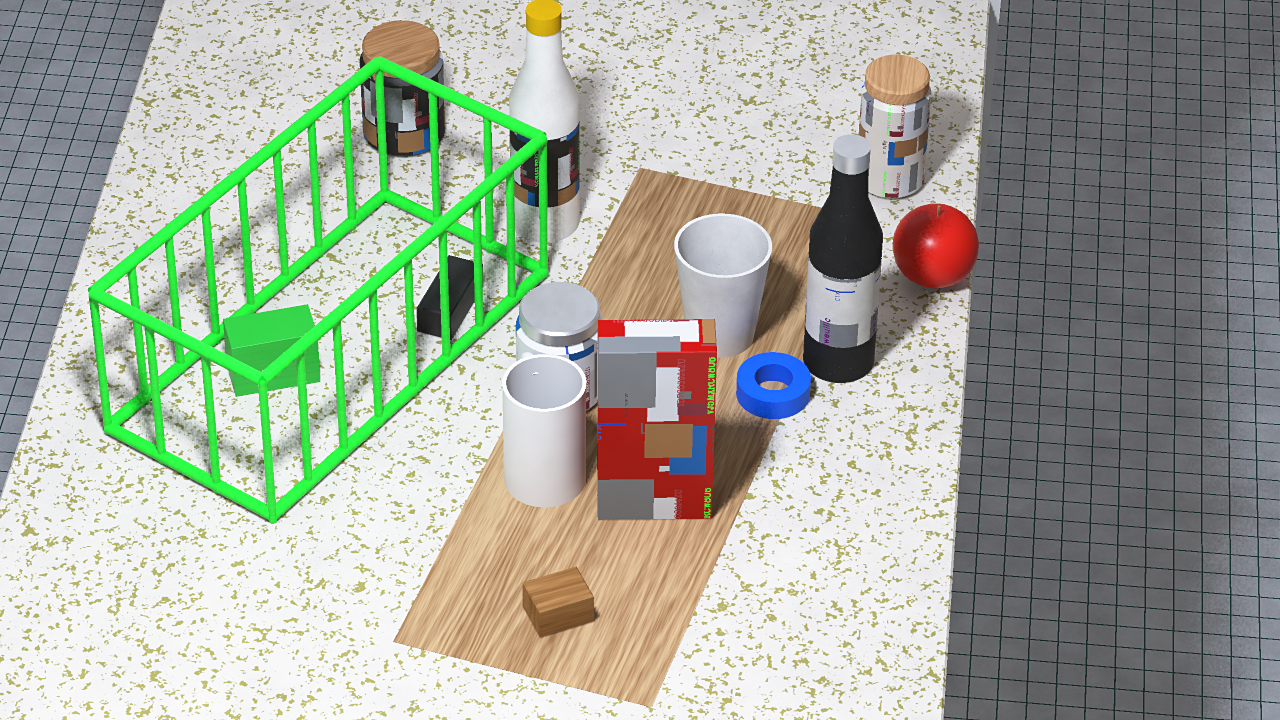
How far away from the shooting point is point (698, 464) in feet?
9.864

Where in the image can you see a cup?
(723,276)

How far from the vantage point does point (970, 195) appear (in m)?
3.351

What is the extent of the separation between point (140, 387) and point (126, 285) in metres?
0.152

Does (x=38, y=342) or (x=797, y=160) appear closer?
(x=797, y=160)

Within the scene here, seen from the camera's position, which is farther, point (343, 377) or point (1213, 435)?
point (1213, 435)

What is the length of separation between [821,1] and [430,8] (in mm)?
366

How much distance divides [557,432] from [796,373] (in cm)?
24.8

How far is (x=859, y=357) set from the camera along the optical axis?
315.5 centimetres

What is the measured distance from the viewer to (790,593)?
2989 millimetres

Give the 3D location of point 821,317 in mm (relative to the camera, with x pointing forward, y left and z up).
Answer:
(3127, -150, 35)

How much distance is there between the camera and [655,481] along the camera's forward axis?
301.8cm

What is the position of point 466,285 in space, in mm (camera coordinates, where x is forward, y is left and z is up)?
(3211, 147, 63)

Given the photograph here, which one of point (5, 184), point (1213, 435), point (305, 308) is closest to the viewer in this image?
point (305, 308)

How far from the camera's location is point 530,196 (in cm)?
326.5

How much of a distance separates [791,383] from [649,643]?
0.992ft

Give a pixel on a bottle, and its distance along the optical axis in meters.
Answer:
[551, 114], 3.204 meters

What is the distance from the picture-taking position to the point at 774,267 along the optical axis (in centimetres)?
327.6

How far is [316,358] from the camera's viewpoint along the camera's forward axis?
10.316 ft
